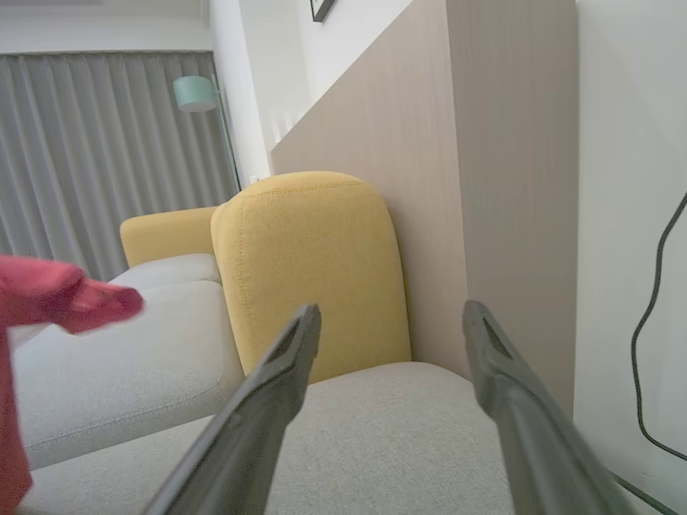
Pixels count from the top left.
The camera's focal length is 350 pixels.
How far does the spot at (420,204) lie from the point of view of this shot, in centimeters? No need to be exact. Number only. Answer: 60
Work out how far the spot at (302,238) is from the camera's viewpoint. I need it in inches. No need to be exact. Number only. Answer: 23
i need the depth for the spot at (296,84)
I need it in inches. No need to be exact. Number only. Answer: 74
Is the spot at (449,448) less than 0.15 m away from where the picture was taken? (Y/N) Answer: N
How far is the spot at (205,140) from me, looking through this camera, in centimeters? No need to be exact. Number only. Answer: 361
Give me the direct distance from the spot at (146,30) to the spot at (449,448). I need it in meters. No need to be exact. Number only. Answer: 4.11
